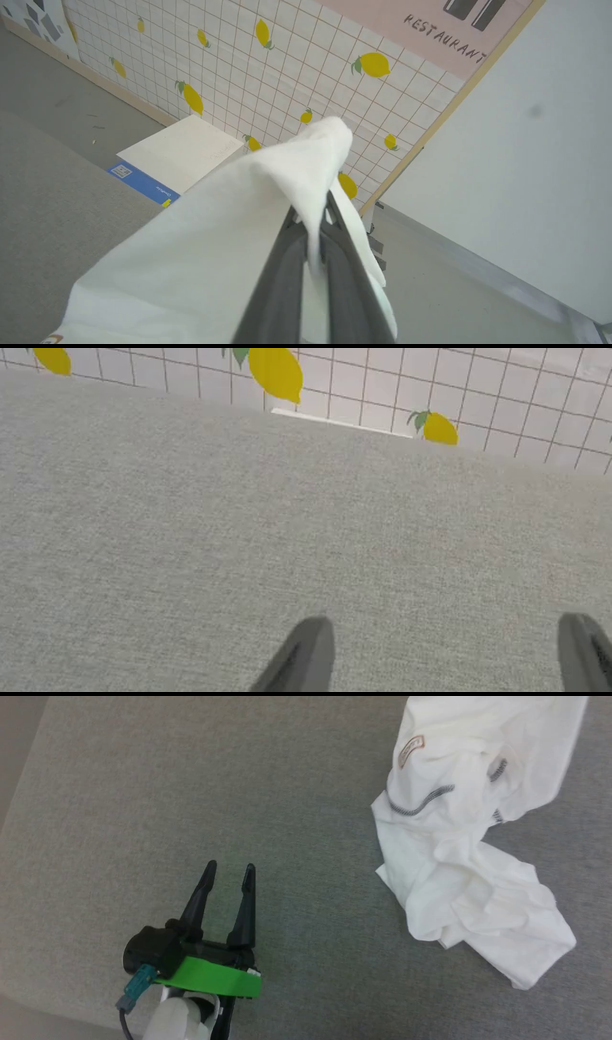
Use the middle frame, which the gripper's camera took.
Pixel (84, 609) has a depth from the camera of 21.9 cm.
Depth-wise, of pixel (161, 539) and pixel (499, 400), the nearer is pixel (161, 539).
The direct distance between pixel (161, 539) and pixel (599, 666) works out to 20.3 cm.
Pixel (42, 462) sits 30.8 cm from the camera.
